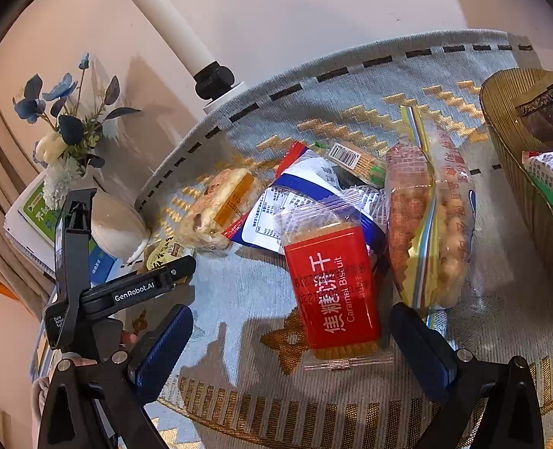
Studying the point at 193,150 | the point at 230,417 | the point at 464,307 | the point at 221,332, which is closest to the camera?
the point at 464,307

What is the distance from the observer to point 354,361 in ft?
0.325

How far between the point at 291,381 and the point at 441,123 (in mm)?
227

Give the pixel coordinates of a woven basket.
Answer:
(521, 183)

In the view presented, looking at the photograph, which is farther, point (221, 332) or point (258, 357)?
point (221, 332)

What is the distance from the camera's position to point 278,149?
0.661 feet

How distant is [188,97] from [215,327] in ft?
0.907

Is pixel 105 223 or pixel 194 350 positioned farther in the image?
pixel 105 223

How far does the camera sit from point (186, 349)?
0.525 ft

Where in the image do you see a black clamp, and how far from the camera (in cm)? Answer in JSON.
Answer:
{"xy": [214, 81], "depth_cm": 17.0}

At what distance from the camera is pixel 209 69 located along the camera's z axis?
0.538 ft

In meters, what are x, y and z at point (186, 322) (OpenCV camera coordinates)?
(-0.041, 0.044, 0.093)

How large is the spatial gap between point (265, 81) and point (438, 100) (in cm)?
14.9

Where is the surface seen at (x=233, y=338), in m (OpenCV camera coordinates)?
(-0.031, 0.079, 0.148)

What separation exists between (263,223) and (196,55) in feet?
0.525

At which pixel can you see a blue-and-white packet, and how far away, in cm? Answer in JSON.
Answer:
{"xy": [296, 202], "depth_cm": 12.4}

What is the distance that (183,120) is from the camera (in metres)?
0.290

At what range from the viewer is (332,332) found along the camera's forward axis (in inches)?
3.80

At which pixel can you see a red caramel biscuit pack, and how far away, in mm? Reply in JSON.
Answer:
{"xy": [331, 289], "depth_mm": 98}

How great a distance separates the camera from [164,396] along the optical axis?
5.29 inches

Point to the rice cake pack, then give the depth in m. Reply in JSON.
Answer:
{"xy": [218, 210], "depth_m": 0.182}

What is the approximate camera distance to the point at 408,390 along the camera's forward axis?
0.243 ft
